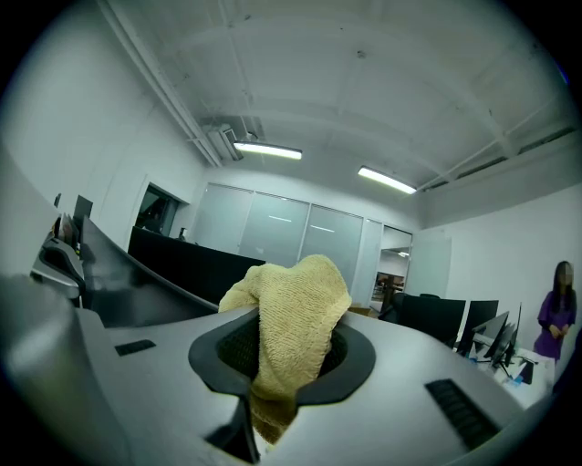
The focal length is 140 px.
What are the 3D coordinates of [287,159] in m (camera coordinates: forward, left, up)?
(2.862, 0.070, 1.656)

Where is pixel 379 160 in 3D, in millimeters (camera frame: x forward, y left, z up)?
(2514, -1931, 1601)

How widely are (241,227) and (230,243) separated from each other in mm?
400

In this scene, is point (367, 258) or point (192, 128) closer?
point (192, 128)

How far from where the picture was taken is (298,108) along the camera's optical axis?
6.202 ft

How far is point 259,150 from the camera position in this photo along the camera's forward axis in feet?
6.921

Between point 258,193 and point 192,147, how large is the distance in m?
1.754

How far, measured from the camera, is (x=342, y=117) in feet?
6.065

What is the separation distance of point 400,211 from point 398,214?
0.118m

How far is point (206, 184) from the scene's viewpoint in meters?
2.749

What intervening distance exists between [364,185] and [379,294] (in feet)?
8.011

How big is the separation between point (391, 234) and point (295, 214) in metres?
2.223

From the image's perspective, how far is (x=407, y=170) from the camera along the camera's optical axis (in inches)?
95.79

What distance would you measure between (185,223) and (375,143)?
4.302 meters

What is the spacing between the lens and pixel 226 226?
8.747 feet

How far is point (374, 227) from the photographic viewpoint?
2710 mm

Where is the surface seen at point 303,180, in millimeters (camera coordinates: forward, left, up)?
(2817, -263, 1129)

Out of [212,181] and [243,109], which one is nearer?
[243,109]

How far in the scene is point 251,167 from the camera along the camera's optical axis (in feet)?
9.288

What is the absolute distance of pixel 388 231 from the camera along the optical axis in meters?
2.709
